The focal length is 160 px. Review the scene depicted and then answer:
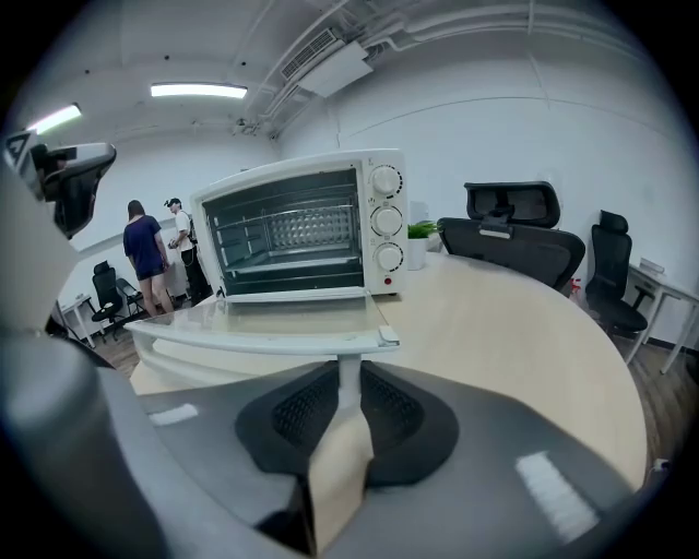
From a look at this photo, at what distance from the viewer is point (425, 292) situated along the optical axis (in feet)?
1.186

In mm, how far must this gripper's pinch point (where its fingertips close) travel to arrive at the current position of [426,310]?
243

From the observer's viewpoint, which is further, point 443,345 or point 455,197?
point 455,197

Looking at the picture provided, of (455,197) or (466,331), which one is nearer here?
(466,331)

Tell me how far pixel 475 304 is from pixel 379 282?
0.208 m

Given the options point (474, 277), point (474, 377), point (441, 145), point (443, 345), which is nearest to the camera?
point (474, 377)

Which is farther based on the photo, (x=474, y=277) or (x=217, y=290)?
(x=474, y=277)

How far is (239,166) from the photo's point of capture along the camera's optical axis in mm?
2663

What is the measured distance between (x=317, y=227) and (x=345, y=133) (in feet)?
8.310

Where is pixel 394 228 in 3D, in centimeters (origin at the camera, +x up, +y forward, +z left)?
(8.4, 26.5, -7.7)

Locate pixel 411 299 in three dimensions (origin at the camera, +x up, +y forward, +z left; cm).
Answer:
(-4.5, 33.7, -13.3)

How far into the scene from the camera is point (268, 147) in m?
2.973

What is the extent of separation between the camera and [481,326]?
22.3cm

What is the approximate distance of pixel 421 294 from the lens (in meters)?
0.355

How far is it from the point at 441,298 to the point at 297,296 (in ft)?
0.988

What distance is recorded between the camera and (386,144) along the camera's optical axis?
5.691 ft

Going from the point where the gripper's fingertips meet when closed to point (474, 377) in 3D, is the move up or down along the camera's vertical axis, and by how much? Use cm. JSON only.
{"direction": "down", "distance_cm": 6.3}

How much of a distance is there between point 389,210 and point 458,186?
1.809 m

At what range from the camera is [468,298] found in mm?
311

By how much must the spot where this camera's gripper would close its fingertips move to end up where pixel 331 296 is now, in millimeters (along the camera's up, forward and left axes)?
(18, 211, 27)

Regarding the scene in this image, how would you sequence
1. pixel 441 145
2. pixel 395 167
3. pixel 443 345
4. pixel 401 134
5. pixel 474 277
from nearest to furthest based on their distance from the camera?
pixel 443 345 → pixel 395 167 → pixel 474 277 → pixel 441 145 → pixel 401 134

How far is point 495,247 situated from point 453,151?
1.610 m

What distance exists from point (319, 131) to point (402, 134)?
1.612 metres

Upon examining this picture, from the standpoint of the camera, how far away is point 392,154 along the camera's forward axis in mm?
228

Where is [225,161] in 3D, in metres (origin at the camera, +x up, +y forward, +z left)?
(2.363, 2.412, 2.474)

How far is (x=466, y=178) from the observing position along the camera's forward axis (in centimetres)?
132.4

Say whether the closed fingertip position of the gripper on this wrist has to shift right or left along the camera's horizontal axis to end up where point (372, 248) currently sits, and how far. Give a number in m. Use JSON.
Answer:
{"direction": "right", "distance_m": 0.050}
